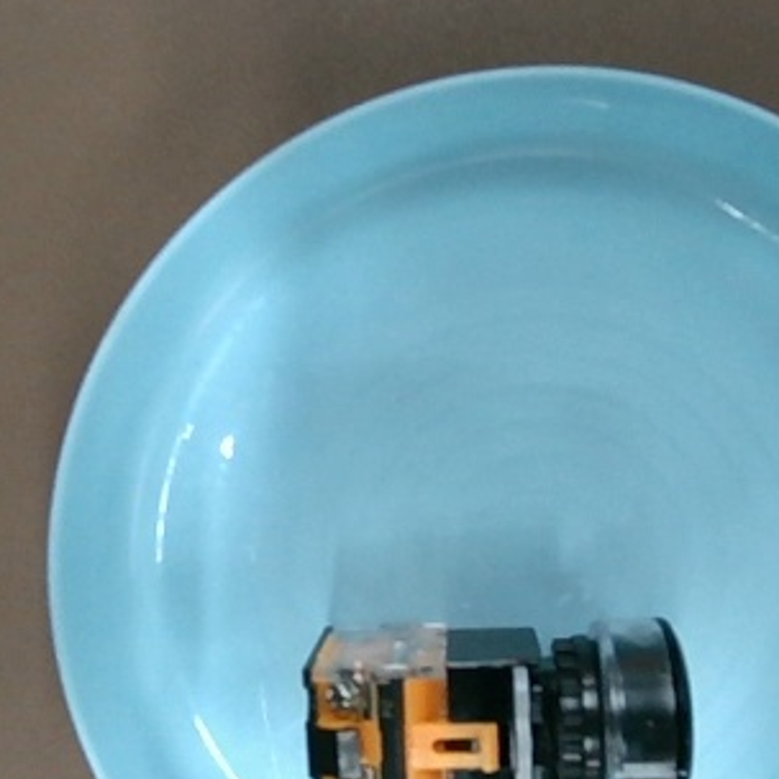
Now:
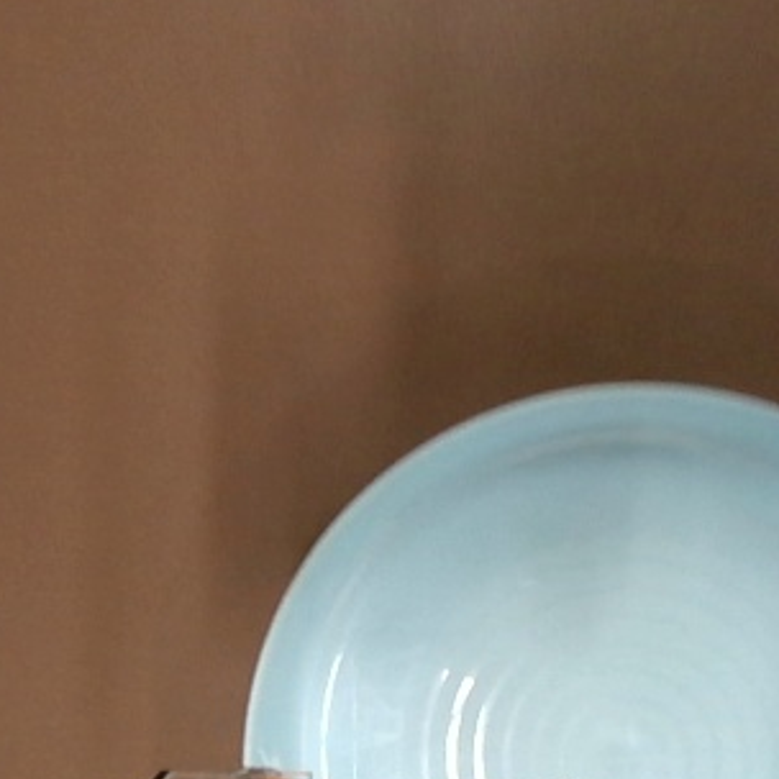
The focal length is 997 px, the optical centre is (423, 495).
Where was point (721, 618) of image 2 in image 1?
[657, 388]
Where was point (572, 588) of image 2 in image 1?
[472, 351]
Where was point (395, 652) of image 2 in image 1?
[250, 437]
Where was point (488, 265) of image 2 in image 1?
out of view
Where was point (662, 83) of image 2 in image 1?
out of view
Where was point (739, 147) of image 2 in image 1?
out of view
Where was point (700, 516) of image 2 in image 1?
[632, 256]
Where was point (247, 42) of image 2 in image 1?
out of view
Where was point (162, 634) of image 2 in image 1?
out of view
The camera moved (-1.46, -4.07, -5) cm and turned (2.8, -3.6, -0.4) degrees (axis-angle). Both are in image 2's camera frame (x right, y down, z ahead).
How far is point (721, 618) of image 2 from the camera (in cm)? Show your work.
Match in image 1: (657, 388)
Lens distortion: small
Without the rotation = (657, 388) rotated by (-2.8, 3.6, 0.4) degrees = (724, 438)
Disparity in y = 438 - 618 = -180 px
Pixels from centre = 438 - 495 = -57 px
Depth = (focal length * move down - pixels from centre * move ahead) / disparity = (997 * (-4.07) - (-57) * (-5)) / (-180) = (-4057.79 - 285) / (-180) = -4342.79 / (-180) = 24.1 cm
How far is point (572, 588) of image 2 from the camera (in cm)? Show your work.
Match in image 1: (472, 351)
Lens distortion: small
Without the rotation = (472, 351) rotated by (-2.8, 3.6, 0.4) degrees = (535, 400)
Disparity in y = 400 - 588 = -188 px
Pixels from centre = 400 - 495 = -95 px
Depth = (focal length * move down - pixels from centre * move ahead) / disparity = (997 * (-4.07) - (-95) * (-5)) / (-188) = (-4057.79 - 475) / (-188) = -4532.79 / (-188) = 24.1 cm
